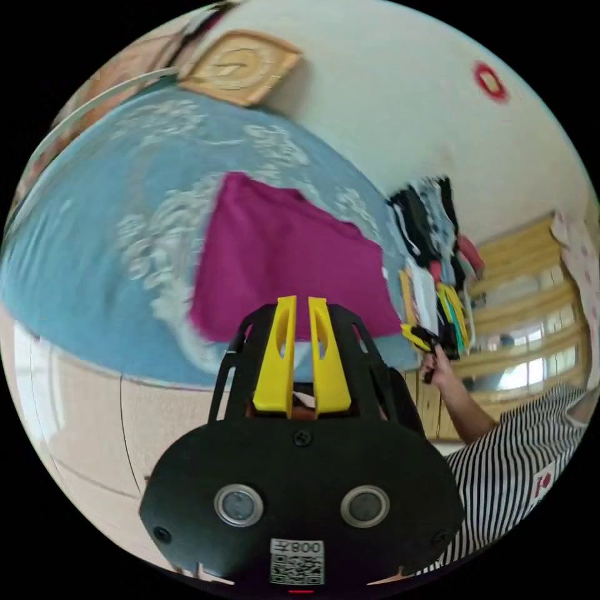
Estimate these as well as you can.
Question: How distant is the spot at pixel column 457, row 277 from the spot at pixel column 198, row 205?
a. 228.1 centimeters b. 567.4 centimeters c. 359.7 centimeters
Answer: a. 228.1 centimeters

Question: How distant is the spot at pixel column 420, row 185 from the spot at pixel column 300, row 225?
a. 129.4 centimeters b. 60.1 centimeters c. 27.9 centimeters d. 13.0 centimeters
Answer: a. 129.4 centimeters

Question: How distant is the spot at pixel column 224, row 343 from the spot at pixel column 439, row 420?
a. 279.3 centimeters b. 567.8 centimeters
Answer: a. 279.3 centimeters

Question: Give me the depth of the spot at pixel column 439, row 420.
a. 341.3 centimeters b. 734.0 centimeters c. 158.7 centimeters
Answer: c. 158.7 centimeters

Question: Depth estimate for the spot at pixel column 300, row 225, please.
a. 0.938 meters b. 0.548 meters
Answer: b. 0.548 meters

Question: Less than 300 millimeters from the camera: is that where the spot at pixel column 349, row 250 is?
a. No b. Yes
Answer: a. No

